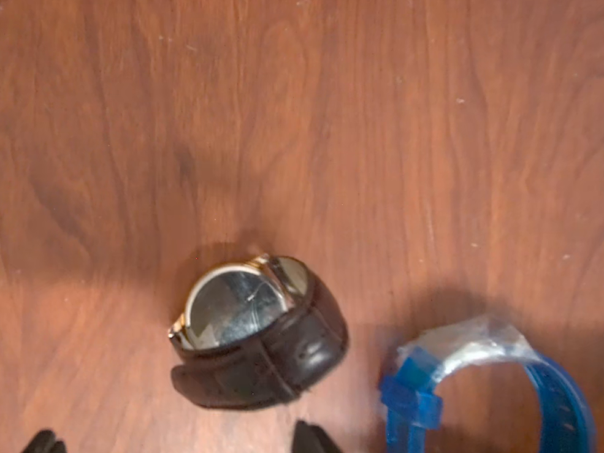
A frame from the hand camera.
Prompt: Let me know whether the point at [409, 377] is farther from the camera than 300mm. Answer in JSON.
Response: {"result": false}

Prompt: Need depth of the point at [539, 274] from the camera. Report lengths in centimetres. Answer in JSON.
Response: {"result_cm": 20.1}

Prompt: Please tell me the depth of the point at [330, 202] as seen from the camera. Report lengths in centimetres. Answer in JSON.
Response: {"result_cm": 17.8}

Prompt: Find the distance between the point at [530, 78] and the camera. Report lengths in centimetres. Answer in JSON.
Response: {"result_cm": 19.8}

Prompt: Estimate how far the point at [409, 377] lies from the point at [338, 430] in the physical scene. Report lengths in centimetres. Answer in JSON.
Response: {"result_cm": 3.6}

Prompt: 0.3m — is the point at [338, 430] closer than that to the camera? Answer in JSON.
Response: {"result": true}

